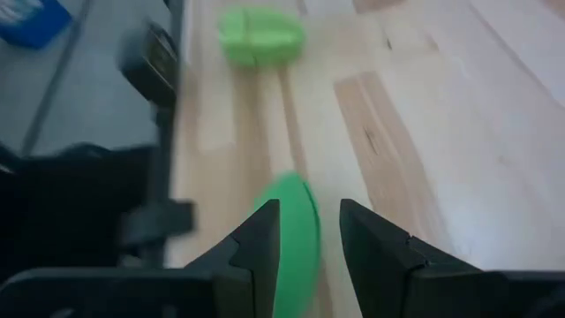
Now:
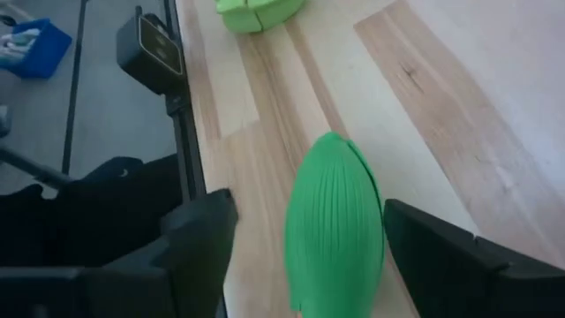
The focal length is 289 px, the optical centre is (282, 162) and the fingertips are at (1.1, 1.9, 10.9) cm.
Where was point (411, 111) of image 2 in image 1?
[364, 168]
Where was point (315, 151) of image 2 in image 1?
[276, 184]
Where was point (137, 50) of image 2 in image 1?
[139, 60]
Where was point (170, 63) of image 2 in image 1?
[166, 76]
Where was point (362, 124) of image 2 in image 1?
[321, 169]
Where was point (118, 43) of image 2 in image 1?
[123, 49]
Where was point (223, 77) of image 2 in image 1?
[210, 99]
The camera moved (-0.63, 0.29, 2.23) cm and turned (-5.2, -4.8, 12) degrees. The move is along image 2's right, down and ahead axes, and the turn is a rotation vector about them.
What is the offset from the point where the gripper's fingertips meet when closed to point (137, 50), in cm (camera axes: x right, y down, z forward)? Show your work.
Same point in image 1: (139, 60)
Lens distortion: small, but there's too little parallax to triangulate reliably
Estimated depth: about 21.0 cm
Right of the camera: about -10.7 cm
Down from the camera: about -8.2 cm
Offset = (right, down, depth) - fingertips = (-10.7, -8.2, 21.0) - (1.1, 1.9, 10.9) = (-11.8, -10.1, 10.1) cm
Between the fingers? no
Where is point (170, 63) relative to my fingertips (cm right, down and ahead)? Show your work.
Same point in image 1: (166, 76)
Lens distortion: small, but there's too little parallax to triangulate reliably
Estimated depth: about 23.4 cm
Right of the camera: about -9.2 cm
Down from the camera: about -8.1 cm
Offset = (right, down, depth) - fingertips = (-9.2, -8.1, 23.4) - (1.1, 1.9, 10.9) = (-10.3, -10.0, 12.5) cm
Between the fingers? no
